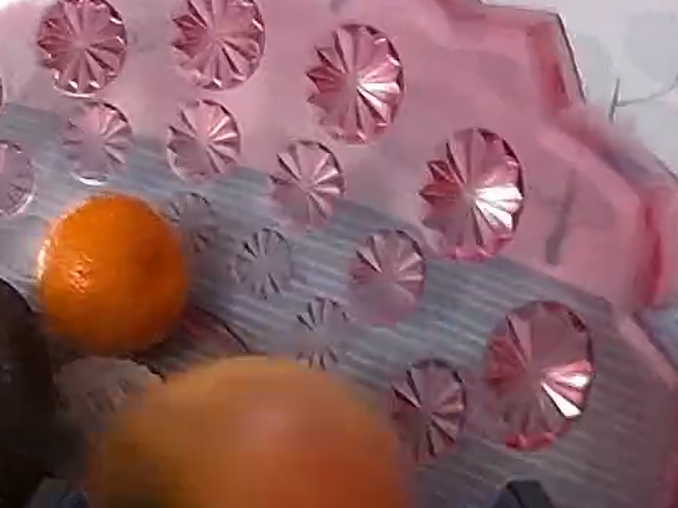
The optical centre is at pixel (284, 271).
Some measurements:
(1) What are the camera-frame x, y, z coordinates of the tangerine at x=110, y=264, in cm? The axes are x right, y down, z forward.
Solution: [-4.3, -0.7, 18.0]
